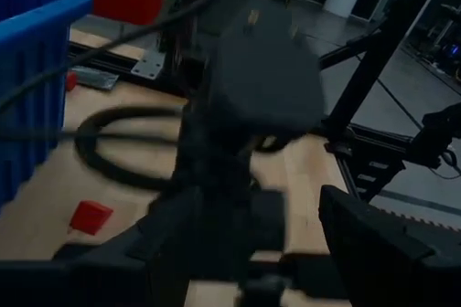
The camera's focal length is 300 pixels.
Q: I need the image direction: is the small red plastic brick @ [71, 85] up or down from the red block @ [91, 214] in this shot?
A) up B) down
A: A
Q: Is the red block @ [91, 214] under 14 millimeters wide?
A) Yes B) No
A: B
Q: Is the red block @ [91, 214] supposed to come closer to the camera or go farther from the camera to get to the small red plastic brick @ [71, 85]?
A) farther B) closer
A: A
